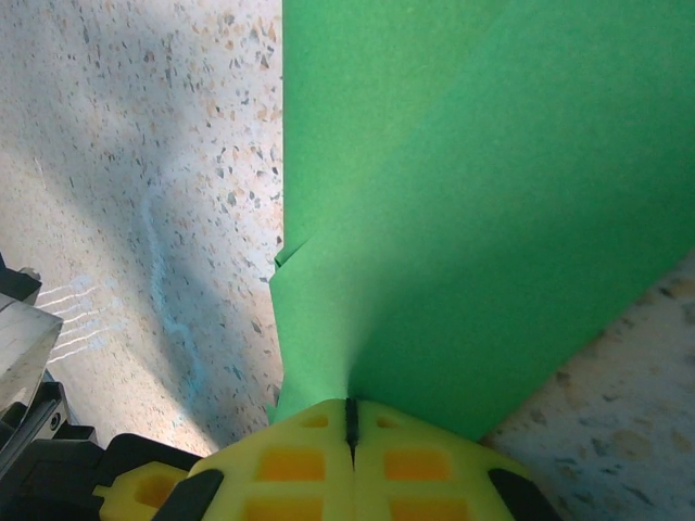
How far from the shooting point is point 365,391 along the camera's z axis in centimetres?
8.9

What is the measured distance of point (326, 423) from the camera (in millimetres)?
79

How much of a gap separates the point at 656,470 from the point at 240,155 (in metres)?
0.09

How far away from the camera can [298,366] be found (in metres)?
0.10

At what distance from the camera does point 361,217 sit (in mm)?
74

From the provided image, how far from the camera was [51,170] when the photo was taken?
0.715ft

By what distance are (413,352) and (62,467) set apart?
0.11 m

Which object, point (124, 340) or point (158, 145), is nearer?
point (158, 145)

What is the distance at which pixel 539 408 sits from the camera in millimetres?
63

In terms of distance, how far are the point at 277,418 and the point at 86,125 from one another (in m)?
0.13

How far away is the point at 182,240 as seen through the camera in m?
0.13

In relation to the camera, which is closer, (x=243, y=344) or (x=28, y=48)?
(x=243, y=344)

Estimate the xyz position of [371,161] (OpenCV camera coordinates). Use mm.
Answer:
(4, -17, 69)

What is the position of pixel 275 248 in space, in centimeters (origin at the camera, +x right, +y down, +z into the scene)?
(-1.7, -0.4, 9.7)

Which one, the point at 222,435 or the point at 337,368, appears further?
the point at 222,435

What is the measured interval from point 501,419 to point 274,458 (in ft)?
0.12

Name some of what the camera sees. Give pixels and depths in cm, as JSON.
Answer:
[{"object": "paper", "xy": [489, 195], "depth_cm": 5.7}]

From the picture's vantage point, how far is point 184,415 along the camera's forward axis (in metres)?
0.19
